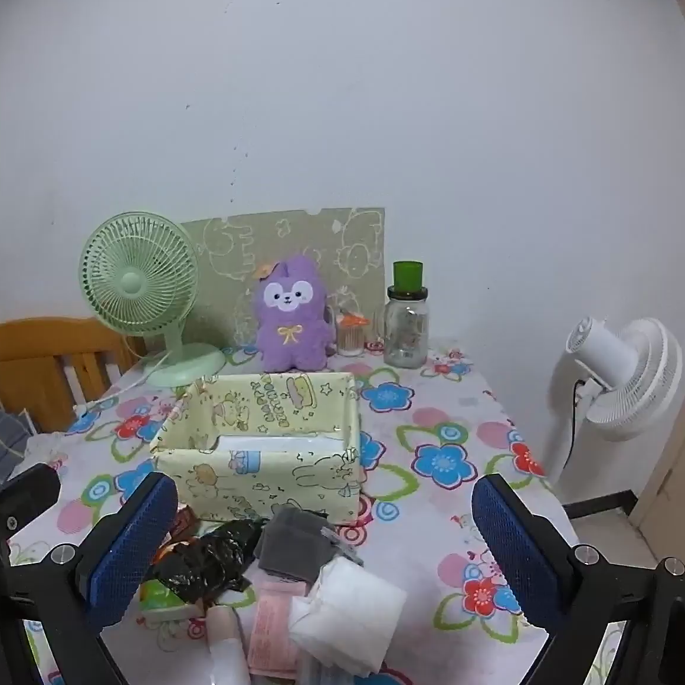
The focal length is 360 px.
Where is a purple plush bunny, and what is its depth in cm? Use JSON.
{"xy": [295, 335], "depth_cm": 63.5}
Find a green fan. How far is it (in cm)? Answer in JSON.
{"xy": [138, 261], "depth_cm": 49.2}
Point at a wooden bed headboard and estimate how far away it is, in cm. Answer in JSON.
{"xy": [30, 361], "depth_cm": 79.1}
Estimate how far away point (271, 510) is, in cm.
33.2
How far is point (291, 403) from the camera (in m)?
0.444
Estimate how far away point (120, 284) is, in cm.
49.5
